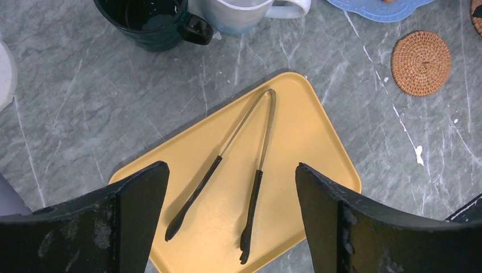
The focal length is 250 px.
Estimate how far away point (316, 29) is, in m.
0.35
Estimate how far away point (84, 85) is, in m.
0.31
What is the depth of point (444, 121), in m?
0.39
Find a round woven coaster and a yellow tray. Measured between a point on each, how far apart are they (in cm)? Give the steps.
Round woven coaster: at (420, 56), depth ≈ 36.9 cm
Yellow tray: at (201, 250), depth ≈ 34.5 cm
Offset across the image ≈ 43.4 cm
Depth offset = 36.9 − 34.5 = 2.4 cm
Straight-line distance = √(offset across the image² + depth offset²) = √(43.4² + 2.4²) = 43.5 cm
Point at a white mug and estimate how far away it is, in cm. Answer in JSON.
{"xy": [233, 15], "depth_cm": 26.2}
